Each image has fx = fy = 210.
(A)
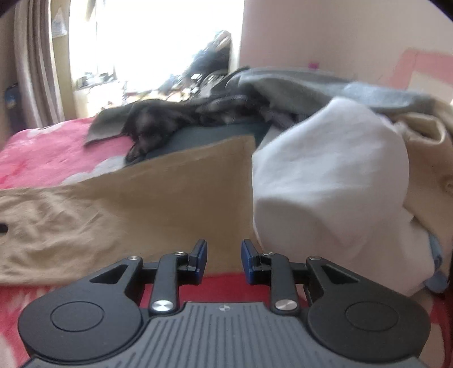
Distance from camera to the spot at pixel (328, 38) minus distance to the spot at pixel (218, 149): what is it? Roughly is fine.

86 centimeters

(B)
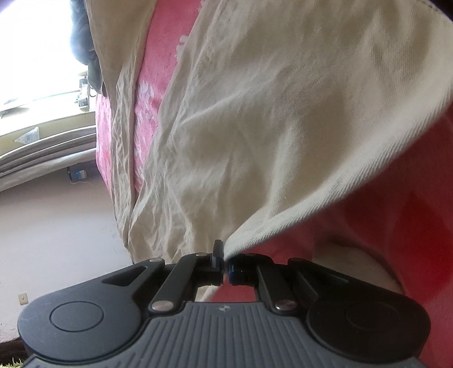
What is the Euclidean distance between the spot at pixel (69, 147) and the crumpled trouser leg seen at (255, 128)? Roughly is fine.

203 centimeters

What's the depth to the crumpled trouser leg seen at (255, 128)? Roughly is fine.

13 centimeters

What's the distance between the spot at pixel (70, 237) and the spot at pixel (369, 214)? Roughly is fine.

185 centimeters

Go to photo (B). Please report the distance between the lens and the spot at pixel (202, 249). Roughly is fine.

22 centimeters

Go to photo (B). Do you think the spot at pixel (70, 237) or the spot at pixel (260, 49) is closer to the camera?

the spot at pixel (260, 49)

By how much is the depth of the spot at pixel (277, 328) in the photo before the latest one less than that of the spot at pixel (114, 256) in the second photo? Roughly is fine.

135 centimeters

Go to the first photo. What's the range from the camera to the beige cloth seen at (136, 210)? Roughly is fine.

29 centimeters

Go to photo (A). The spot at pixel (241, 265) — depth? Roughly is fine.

24 centimeters

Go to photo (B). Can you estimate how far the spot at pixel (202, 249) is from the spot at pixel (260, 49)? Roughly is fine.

20 centimeters

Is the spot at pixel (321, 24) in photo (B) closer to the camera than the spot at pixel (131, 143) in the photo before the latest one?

yep

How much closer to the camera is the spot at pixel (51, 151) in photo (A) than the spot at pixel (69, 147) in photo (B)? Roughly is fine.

104 centimeters

